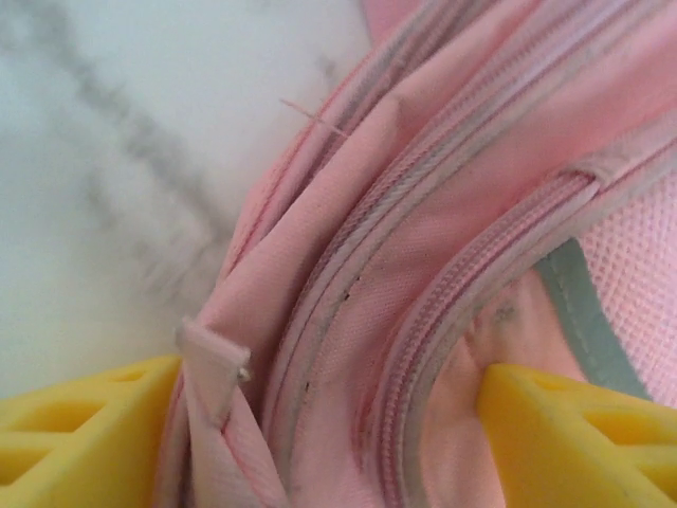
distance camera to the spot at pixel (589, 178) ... 0.086 m
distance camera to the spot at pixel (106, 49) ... 0.087 m
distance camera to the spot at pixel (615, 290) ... 0.095 m
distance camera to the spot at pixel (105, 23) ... 0.086 m
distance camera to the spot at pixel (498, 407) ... 0.088 m
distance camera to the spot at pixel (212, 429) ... 0.072 m
